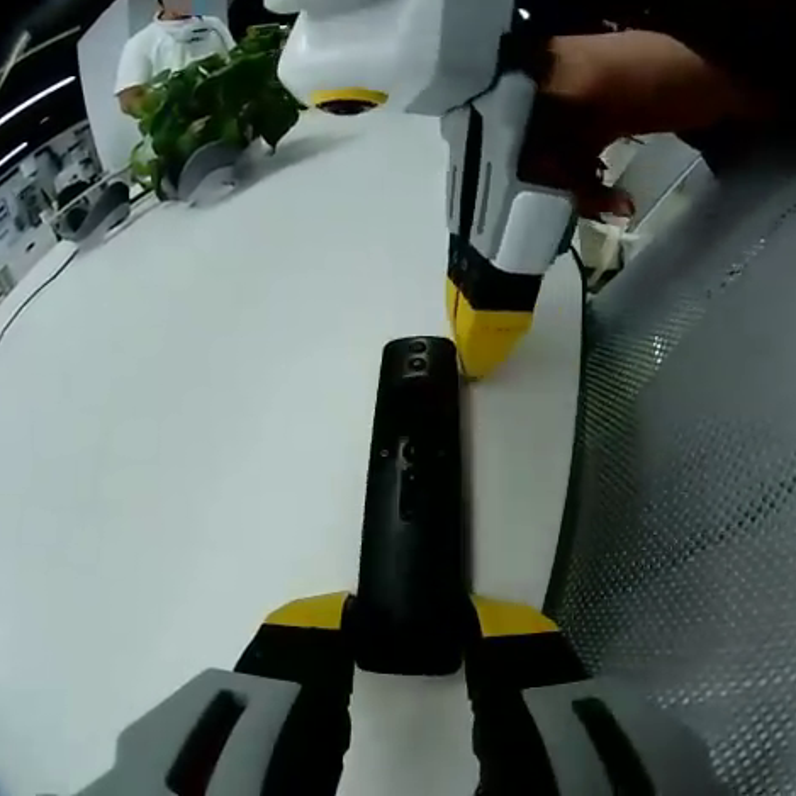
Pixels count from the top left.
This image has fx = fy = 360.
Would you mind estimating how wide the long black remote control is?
3.6 cm
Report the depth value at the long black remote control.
9.9 cm
